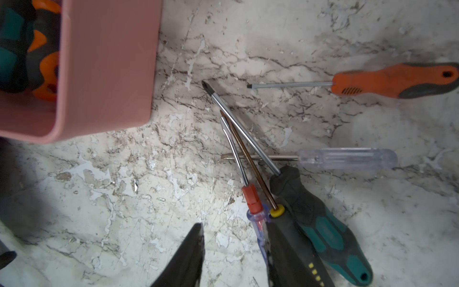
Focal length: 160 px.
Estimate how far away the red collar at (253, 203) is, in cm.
13.2
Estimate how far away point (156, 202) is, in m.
0.161
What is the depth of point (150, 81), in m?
0.144
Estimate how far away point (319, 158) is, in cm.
14.5
